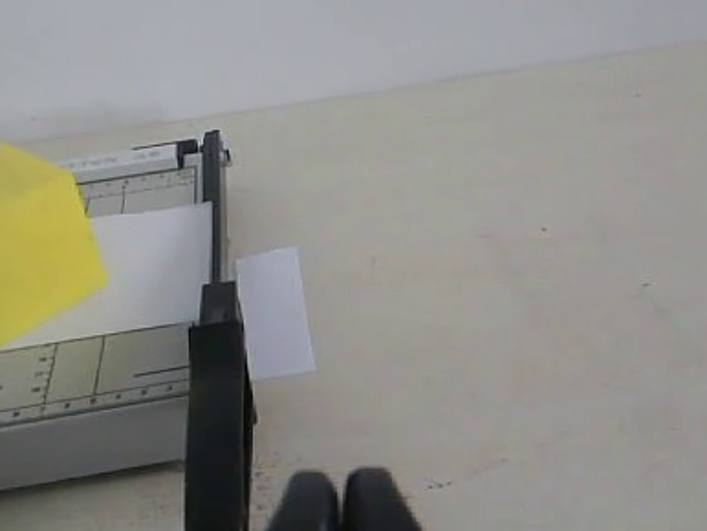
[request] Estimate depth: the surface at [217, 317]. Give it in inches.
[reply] About 13.8 in.
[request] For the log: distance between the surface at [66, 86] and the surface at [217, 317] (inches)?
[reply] Somewhere around 14.3 in.
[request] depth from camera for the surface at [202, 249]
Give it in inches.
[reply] Looks like 17.4 in.
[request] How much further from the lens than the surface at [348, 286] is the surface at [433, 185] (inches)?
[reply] 3.1 in, approximately.
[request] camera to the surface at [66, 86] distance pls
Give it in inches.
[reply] Looks like 25.5 in.
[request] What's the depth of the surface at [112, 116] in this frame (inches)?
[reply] Roughly 26.1 in.
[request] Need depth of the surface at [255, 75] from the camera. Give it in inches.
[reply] I'd say 25.9 in.
